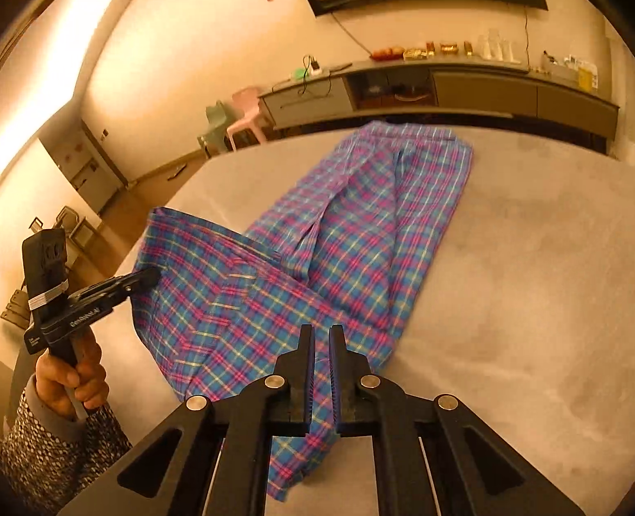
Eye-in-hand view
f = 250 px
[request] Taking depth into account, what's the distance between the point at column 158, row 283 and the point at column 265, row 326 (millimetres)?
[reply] 174
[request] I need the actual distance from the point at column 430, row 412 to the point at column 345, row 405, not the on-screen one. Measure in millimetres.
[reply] 27
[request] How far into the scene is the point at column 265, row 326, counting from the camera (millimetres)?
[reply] 245
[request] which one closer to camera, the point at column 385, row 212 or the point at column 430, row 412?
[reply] point at column 430, row 412
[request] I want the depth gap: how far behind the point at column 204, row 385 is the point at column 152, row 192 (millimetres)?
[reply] 2512
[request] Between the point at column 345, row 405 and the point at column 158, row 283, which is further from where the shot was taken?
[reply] point at column 158, row 283
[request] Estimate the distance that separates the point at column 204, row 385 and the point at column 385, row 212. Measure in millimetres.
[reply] 278
